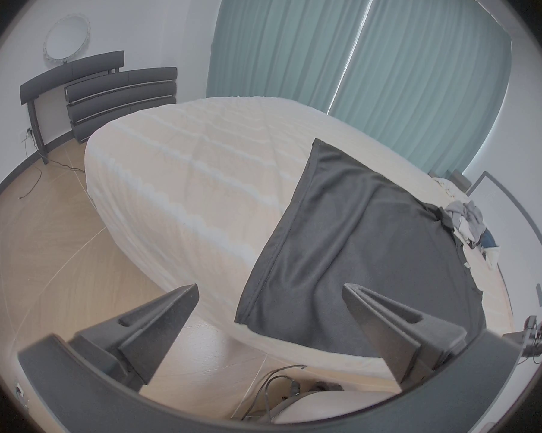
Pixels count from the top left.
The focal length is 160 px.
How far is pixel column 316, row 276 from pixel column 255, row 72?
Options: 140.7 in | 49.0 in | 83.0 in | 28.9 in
83.0 in
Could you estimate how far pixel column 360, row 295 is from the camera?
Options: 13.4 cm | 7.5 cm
7.5 cm
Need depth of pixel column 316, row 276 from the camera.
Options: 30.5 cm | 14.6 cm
14.6 cm
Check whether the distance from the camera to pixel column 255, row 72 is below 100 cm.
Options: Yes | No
No
